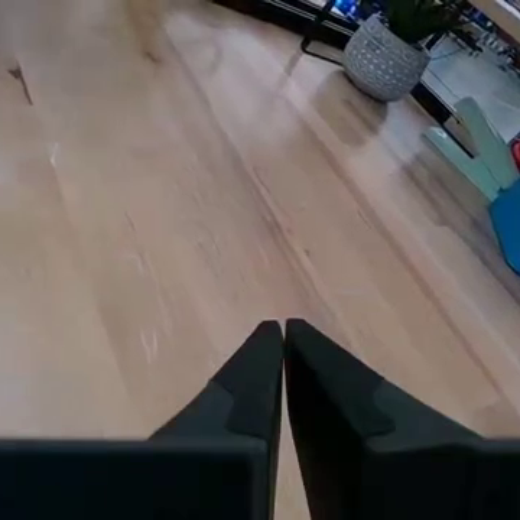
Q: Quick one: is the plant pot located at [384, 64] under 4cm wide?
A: no
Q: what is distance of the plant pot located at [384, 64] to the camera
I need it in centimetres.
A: 52.2cm
